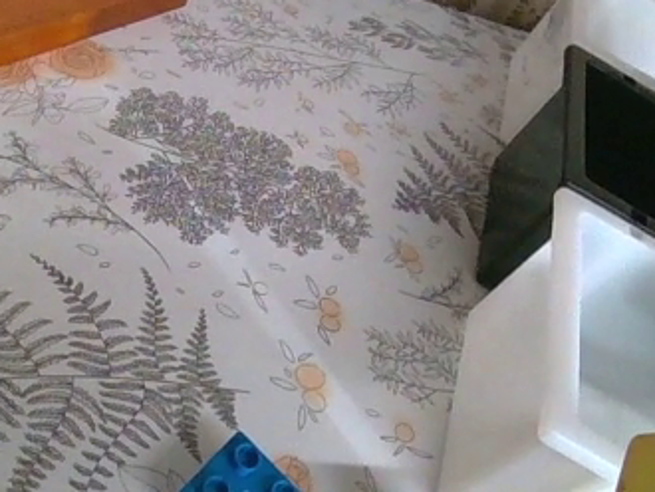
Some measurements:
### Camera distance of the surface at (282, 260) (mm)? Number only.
336

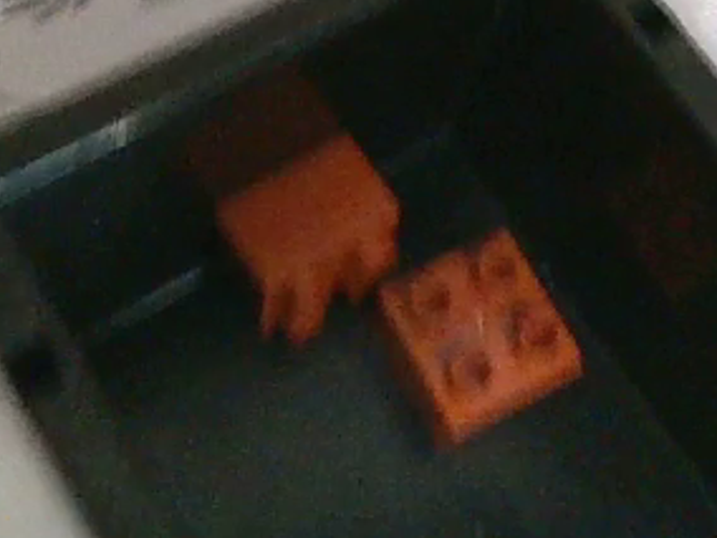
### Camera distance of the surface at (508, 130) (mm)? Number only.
209

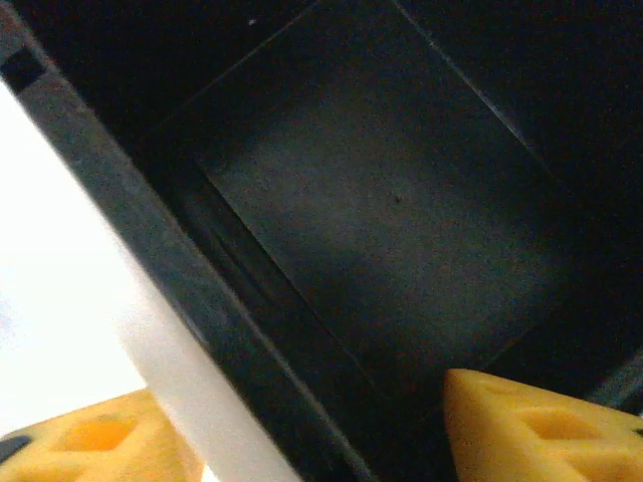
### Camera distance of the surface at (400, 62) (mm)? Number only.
146

